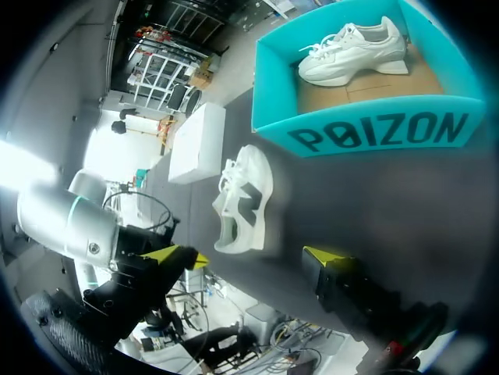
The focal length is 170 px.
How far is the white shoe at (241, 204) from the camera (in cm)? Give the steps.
Real span ≈ 27.9 cm
Opposite edges: (233, 253), (251, 145)
Span in pixels = √((251 - 233)² + (253 - 145)²) = 109 px
Distance from the camera = focal length · real span / span in pixels = 170 · 27.9 / 109 = 43.5 cm
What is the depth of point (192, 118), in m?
0.690
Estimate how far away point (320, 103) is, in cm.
31.7
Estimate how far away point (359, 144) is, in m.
0.226
